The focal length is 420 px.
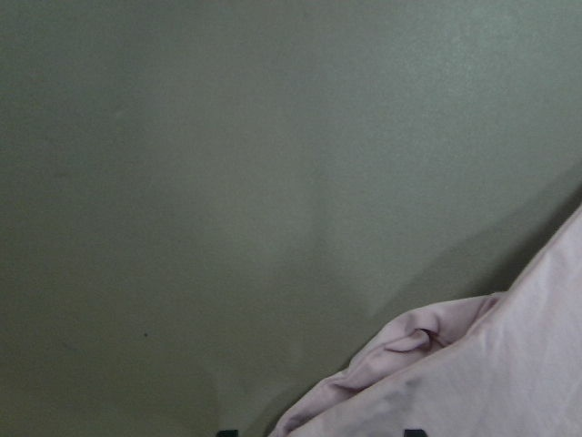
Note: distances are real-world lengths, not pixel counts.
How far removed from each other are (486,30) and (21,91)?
7.92 inches

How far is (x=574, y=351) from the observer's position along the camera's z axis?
0.166 metres

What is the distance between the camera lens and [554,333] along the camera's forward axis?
165 mm

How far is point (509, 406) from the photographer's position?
16.5cm

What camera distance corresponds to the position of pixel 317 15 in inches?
7.24

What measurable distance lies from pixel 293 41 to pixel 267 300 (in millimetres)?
110

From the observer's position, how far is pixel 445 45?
0.625 feet

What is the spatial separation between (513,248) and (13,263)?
0.205m

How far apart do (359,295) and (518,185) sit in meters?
0.088

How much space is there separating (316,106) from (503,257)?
105mm

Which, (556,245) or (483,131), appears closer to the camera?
(556,245)

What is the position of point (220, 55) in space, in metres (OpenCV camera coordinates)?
(-0.030, -0.069, 0.177)

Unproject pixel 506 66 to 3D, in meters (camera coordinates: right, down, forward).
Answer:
(0.099, -0.071, 0.194)

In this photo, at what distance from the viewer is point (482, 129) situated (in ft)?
0.620

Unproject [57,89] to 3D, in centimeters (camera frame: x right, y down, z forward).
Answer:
(-9.3, -5.2, 16.8)

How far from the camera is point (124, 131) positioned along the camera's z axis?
17.0 cm

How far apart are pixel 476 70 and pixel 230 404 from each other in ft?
0.585

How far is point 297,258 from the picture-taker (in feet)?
0.570

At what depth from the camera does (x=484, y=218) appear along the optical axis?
0.609 ft

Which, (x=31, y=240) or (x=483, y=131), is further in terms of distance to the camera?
(x=483, y=131)
